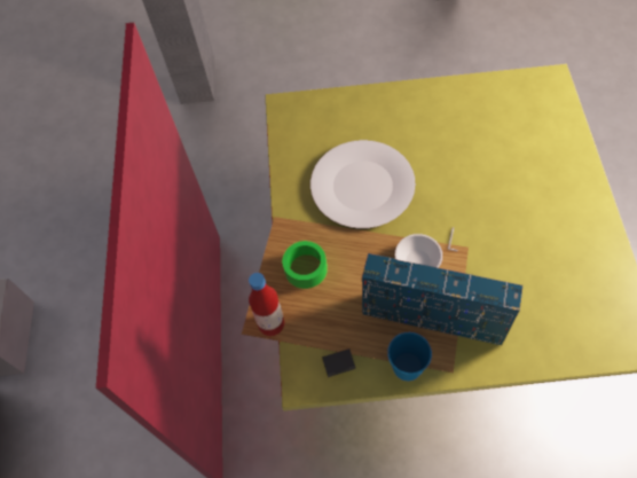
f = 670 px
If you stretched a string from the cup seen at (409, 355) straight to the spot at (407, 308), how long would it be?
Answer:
0.11 meters
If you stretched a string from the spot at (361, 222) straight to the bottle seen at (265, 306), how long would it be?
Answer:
0.36 meters
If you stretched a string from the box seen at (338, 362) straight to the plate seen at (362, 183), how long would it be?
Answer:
0.47 meters
